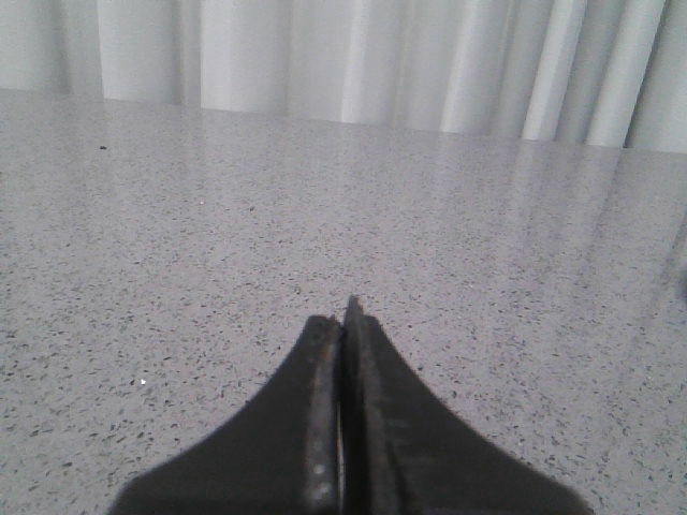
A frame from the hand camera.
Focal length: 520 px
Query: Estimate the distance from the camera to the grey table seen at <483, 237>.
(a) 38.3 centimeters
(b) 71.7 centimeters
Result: a
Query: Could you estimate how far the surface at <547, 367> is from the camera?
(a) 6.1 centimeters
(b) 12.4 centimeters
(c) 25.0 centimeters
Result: c
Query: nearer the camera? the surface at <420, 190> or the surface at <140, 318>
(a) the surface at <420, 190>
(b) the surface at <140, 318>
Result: b
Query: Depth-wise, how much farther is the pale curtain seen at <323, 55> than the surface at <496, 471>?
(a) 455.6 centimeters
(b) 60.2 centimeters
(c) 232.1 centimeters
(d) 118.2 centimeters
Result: b
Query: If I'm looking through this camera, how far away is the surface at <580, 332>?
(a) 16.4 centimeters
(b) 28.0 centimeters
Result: b
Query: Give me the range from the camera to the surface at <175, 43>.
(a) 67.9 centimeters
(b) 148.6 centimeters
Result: a
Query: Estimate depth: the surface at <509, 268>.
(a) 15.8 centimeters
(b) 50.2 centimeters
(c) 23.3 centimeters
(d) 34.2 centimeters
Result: d
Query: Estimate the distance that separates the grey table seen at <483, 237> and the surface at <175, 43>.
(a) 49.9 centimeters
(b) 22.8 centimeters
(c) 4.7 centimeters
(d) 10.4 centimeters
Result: a
